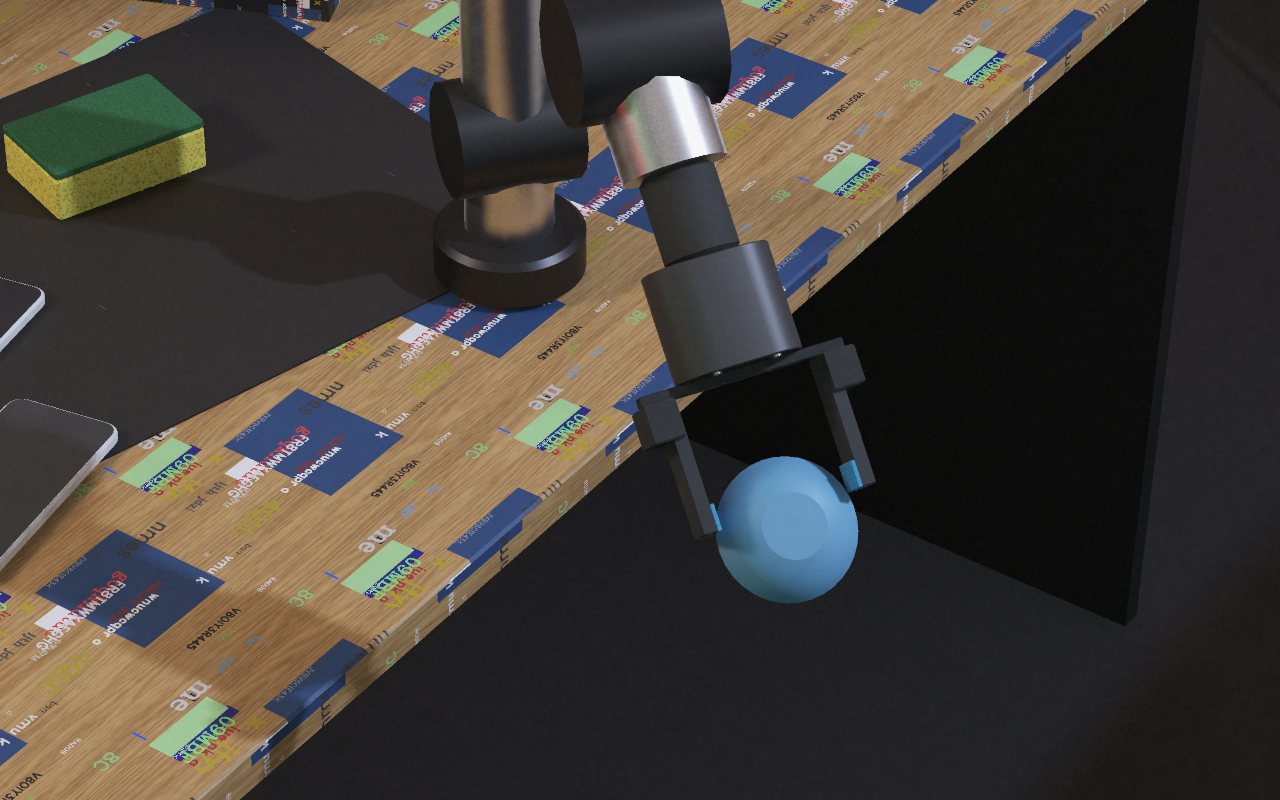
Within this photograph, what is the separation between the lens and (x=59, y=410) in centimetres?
227.4

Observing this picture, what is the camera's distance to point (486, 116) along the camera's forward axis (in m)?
2.31

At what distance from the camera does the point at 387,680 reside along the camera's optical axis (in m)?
3.11

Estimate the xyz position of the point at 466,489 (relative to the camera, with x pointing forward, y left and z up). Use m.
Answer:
(2.233, 0.104, -0.054)

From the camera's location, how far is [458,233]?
93.82 inches

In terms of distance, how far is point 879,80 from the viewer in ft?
8.54

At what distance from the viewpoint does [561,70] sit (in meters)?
1.97

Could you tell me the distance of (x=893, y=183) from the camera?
2.50 metres

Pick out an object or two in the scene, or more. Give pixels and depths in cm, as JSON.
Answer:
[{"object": "sponge", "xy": [104, 146], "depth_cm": 245.3}]

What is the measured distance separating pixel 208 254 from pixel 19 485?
268 mm

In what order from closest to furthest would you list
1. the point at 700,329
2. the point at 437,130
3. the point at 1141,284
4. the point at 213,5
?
the point at 700,329, the point at 437,130, the point at 213,5, the point at 1141,284

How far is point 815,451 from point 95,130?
99.7 cm

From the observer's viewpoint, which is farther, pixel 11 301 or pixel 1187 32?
pixel 1187 32

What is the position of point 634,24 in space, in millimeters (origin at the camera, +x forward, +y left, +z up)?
(1938, 3, 195)

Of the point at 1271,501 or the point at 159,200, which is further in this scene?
the point at 1271,501

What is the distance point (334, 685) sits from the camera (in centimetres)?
209.7

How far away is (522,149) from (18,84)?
453mm

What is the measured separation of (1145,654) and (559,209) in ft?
3.11
